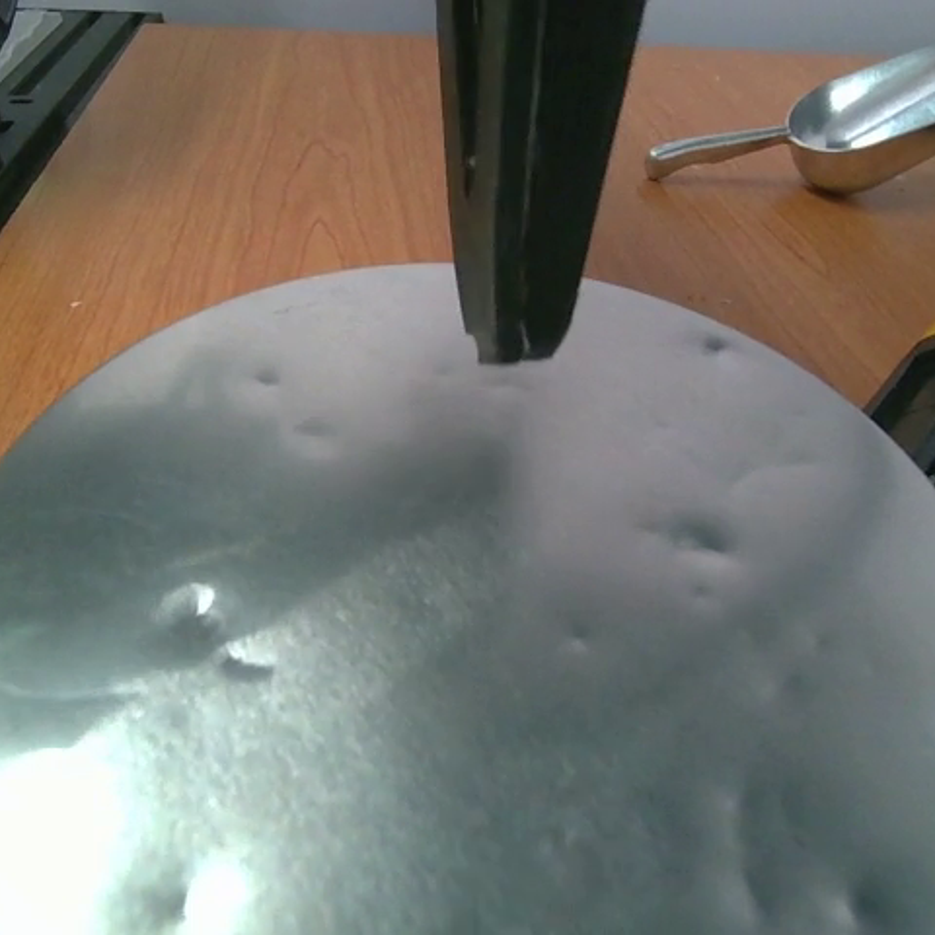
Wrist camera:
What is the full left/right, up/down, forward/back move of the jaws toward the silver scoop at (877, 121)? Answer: right by 182 mm, up by 64 mm, forward by 315 mm
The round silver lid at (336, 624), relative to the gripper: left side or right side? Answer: left
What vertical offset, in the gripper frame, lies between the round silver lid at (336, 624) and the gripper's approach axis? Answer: up by 37 mm
